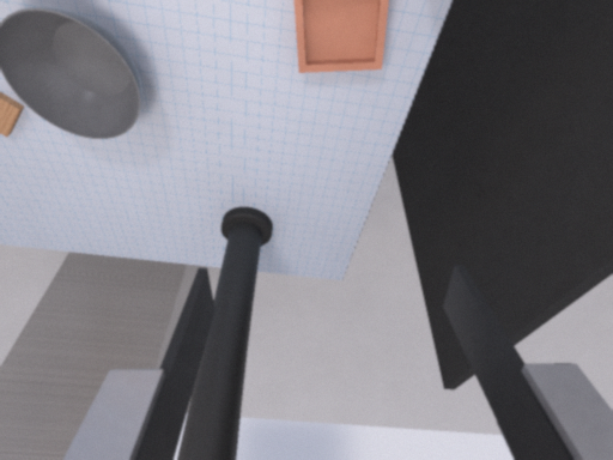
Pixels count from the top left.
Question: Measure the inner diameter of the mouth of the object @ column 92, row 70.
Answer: 140 mm

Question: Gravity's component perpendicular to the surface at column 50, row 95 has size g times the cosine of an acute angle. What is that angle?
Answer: 62°

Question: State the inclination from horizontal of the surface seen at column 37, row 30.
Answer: 54°

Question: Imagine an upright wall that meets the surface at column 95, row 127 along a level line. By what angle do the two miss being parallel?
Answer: 18°

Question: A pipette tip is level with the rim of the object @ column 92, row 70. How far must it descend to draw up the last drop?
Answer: 54 mm

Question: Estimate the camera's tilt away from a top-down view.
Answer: 48°

